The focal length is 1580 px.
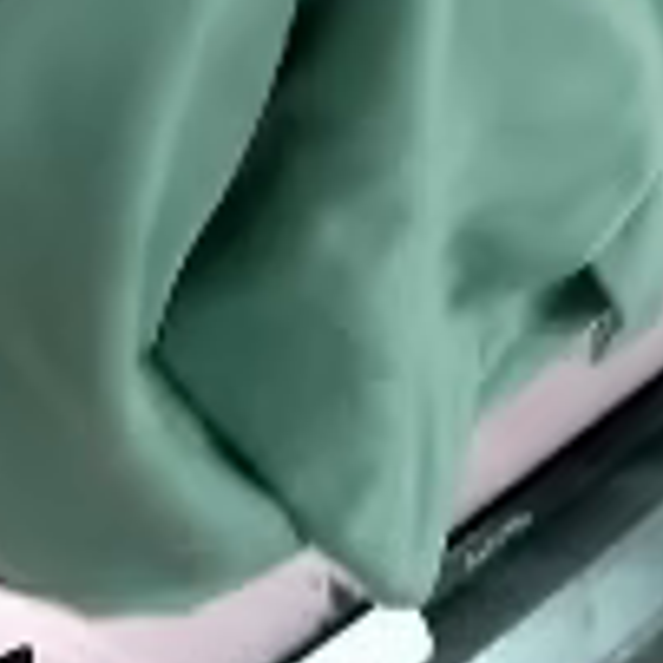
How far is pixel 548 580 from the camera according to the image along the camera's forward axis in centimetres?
49.8

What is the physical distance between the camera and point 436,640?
0.478 metres

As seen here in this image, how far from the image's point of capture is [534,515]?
1.655 ft

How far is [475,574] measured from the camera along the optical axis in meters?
0.491

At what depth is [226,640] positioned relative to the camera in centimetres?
44.3

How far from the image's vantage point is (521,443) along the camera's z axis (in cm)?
50.3

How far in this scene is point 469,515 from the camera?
0.493 meters

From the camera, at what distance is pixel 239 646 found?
44.6 cm

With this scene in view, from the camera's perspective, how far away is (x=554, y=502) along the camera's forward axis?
50.9 centimetres

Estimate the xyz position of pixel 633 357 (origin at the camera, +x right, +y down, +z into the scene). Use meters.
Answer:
(0.102, 0.009, 0.531)
